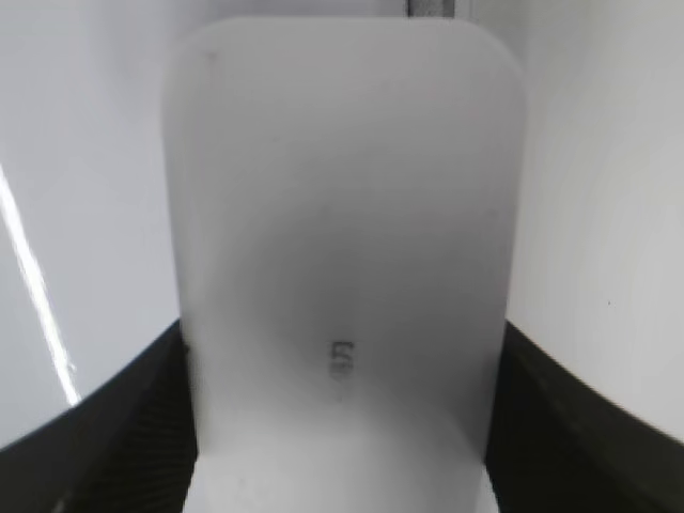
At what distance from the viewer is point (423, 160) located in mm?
90

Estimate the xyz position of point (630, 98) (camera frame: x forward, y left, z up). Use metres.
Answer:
(0.173, -0.094, 0.045)

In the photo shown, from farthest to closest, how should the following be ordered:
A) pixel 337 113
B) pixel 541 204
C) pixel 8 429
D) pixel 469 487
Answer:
pixel 8 429
pixel 541 204
pixel 469 487
pixel 337 113

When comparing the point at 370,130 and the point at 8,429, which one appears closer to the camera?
the point at 370,130

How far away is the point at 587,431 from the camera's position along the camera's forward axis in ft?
0.240

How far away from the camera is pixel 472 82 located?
8.7 cm

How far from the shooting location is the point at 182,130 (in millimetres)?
89

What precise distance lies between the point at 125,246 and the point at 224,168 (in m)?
0.113

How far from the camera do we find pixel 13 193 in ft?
0.584

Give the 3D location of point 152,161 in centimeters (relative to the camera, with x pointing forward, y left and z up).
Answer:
(17.4, 6.4, 2.5)

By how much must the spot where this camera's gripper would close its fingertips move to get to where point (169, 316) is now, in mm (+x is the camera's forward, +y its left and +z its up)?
(78, 65, -5)

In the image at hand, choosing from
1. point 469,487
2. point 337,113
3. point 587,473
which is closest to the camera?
point 587,473

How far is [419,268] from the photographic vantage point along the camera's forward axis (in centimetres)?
9.6

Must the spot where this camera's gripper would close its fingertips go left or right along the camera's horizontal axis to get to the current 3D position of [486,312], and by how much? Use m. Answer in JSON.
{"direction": "right", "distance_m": 0.029}

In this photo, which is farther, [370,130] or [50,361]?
[50,361]

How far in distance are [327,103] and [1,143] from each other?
0.449 ft

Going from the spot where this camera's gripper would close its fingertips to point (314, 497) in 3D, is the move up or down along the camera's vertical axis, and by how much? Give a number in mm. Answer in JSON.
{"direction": "down", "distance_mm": 30}

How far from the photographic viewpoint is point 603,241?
19.5 cm

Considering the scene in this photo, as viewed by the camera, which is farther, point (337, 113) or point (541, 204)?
point (541, 204)

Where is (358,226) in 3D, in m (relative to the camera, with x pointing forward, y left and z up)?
(0.093, -0.002, 0.002)

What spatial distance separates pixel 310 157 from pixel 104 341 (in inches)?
6.03

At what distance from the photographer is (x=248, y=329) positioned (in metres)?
0.100

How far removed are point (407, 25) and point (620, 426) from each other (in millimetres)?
68

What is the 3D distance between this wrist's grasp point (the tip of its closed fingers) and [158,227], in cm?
9.4

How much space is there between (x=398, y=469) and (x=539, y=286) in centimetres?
11.6

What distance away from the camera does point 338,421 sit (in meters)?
0.106

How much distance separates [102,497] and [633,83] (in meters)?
0.182
